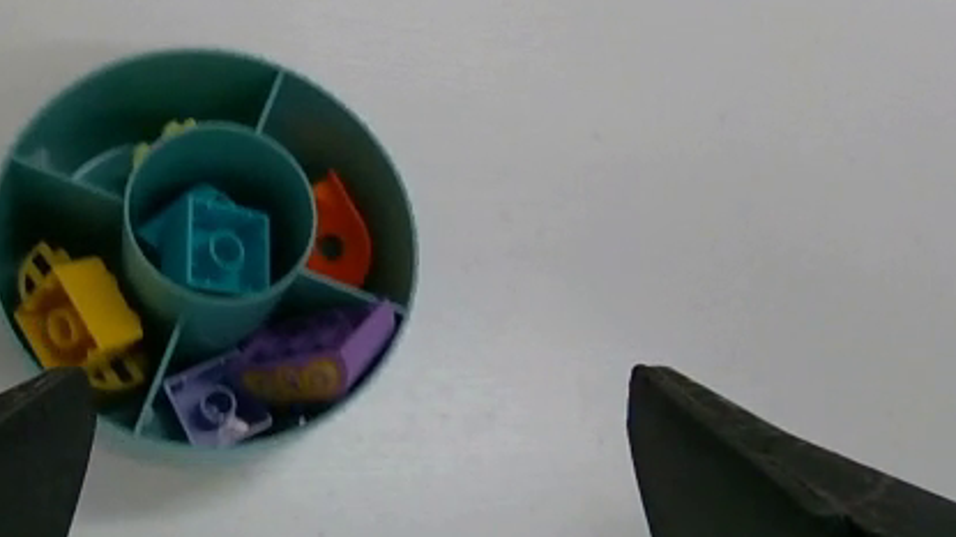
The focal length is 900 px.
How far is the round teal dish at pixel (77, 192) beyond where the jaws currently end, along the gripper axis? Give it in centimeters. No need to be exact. 14 centimeters
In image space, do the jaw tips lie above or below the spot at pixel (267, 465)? above
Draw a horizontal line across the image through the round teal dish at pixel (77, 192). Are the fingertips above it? no
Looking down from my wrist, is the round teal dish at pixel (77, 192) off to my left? yes
